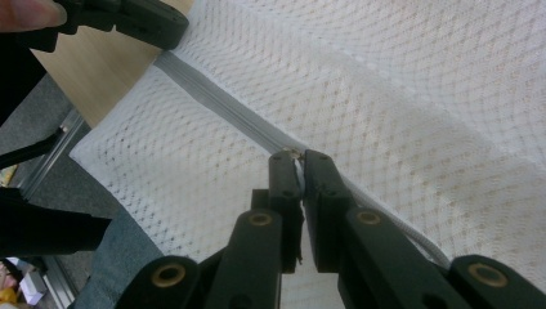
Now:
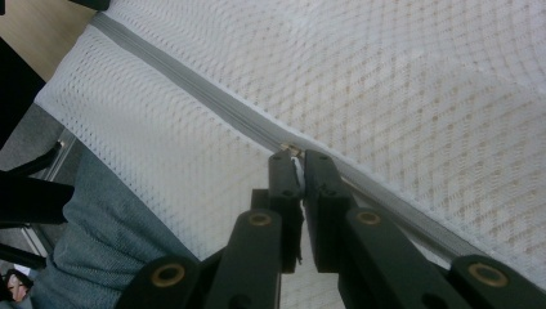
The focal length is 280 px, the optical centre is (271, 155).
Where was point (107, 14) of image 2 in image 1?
[173, 53]
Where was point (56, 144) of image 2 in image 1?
[57, 130]
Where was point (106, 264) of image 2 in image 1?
out of view
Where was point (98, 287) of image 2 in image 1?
out of view
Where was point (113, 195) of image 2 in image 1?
hidden
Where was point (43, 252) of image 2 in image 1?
hidden
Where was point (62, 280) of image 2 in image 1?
out of view
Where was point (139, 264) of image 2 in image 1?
out of view
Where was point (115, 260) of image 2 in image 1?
out of view
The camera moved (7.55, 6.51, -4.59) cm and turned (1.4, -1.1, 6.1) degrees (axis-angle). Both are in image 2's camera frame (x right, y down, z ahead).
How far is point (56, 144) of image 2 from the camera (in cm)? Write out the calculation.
Match in image 1: (57, 130)
Lens distortion: small
Corrected for the turn = (57, 130) rotated by (-1.4, 1.1, -6.1) degrees = (65, 159)
Disparity in y = 159 − 144 = 15 px
Pixels from centre = 159 − 155 = 4 px
Depth = (focal length × move down − pixels from centre × move ahead) / disparity = (280 × 6.51 − 4 × (-4.59)) / 15 = (1822.8 − (-18.36)) / 15 = 1841.16 / 15 = 122.7 cm
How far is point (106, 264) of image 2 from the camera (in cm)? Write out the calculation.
Match in image 1: out of view, so can't triangulate
Estimated depth ≈ 25.4 cm
